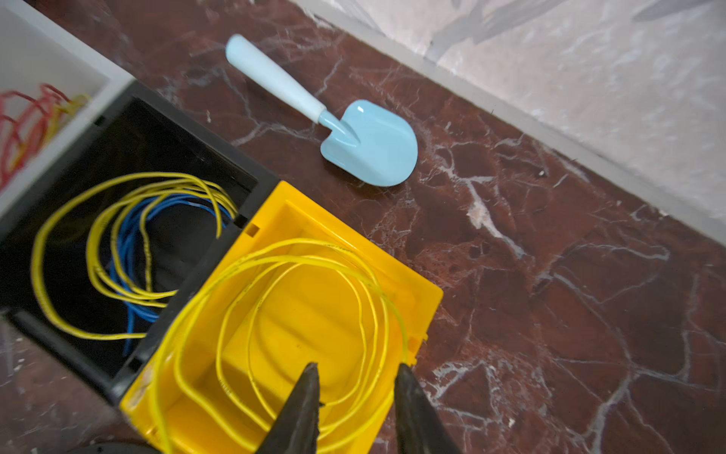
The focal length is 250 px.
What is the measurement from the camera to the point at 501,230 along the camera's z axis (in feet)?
0.800

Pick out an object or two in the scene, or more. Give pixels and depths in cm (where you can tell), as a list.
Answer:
- light blue shovel [369, 145]: 24.6 cm
- cables [299, 259]

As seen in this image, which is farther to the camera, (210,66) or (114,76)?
(210,66)

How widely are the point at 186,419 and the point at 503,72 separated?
0.400 metres

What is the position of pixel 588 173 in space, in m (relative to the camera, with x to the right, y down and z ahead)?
(0.240, -0.053, 0.260)

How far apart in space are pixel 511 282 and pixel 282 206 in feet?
0.697

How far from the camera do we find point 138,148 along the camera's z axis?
187mm

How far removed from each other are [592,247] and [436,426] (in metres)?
0.277

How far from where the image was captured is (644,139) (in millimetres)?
253

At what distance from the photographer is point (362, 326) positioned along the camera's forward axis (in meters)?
0.213

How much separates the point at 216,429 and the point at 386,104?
29.7 cm

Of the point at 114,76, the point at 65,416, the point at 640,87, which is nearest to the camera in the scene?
the point at 114,76

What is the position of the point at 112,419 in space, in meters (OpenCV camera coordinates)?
(-0.189, 0.140, 0.200)

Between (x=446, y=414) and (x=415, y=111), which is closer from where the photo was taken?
(x=446, y=414)

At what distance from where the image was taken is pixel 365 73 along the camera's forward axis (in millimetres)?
272

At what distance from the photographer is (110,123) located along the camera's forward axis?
0.539 feet

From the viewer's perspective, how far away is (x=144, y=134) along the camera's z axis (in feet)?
0.604

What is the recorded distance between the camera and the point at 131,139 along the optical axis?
7.04 inches
